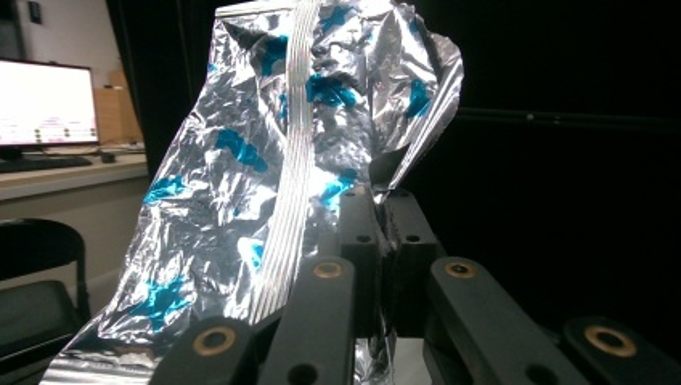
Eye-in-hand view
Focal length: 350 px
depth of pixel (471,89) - 1.095 m
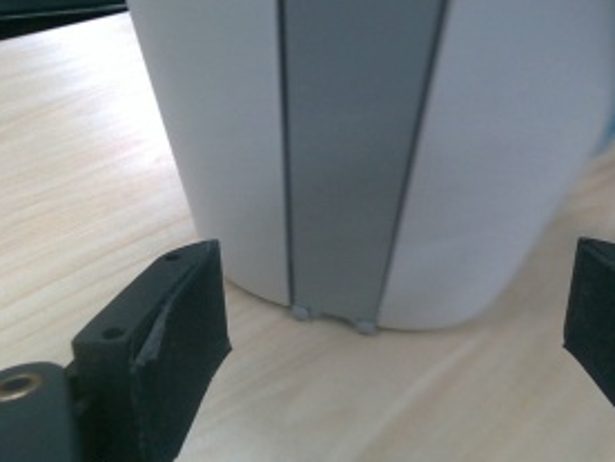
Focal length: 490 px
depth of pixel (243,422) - 0.196 m
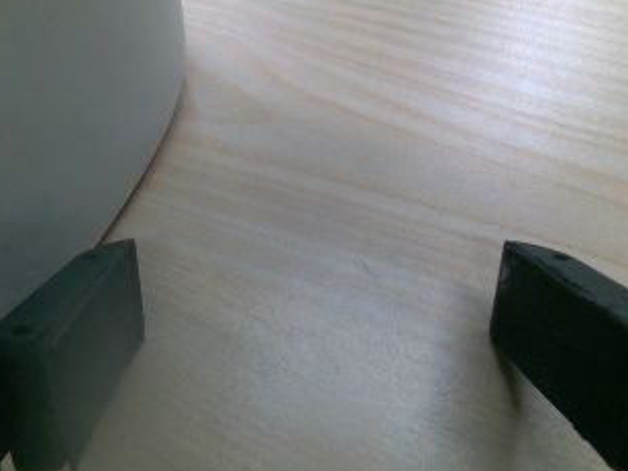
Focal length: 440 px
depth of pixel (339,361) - 0.107 m
